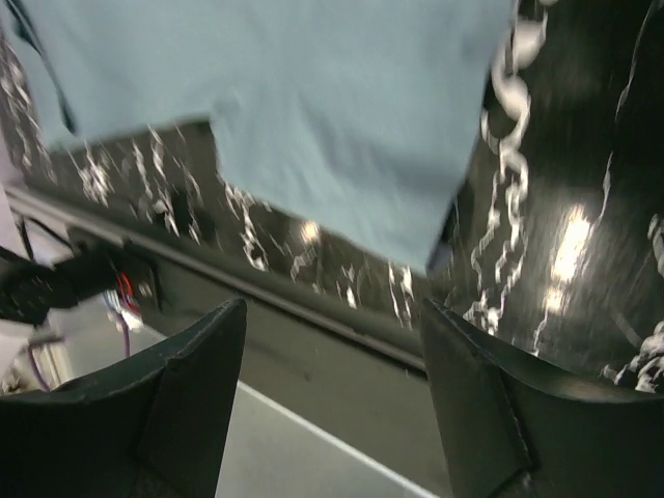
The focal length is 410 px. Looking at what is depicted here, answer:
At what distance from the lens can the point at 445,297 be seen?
0.954ft

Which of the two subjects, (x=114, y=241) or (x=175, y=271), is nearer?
(x=175, y=271)

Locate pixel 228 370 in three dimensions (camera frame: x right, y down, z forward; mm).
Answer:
(-33, 36, 123)

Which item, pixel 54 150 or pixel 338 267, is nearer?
pixel 338 267

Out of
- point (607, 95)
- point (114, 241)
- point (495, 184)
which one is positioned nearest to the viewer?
point (607, 95)

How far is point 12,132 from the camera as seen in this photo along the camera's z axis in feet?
1.927

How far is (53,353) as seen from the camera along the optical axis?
0.837 m

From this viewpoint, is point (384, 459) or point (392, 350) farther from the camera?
point (384, 459)

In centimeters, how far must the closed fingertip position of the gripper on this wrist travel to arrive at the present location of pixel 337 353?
23.2

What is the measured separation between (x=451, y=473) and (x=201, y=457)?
0.066 meters

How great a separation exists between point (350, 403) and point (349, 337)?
0.070m

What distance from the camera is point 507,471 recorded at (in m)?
0.073

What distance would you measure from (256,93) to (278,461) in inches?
16.36

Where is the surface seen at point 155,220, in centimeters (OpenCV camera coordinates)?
(-20.6, -3.8, 46.1)

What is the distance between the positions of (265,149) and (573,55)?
0.218 metres

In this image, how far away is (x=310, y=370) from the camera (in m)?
0.396

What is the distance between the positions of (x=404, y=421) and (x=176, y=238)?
304 mm

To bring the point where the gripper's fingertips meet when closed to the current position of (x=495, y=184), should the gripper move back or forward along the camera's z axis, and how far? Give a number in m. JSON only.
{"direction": "forward", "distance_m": 0.096}

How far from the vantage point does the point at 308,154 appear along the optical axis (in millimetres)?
309

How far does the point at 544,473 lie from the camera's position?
64mm

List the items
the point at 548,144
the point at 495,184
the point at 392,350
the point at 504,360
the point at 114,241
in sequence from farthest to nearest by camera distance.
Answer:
the point at 114,241
the point at 392,350
the point at 495,184
the point at 548,144
the point at 504,360

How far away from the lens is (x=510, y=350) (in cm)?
9.4

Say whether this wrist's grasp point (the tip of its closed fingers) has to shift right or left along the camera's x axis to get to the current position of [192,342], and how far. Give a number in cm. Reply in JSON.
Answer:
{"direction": "left", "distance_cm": 3.3}

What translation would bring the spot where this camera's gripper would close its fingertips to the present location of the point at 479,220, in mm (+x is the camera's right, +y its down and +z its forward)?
(93, -40, 109)

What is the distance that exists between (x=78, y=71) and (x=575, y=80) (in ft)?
1.580

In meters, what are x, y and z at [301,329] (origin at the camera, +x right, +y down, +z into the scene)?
(-0.033, 0.072, 0.386)

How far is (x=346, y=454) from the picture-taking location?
0.411 metres
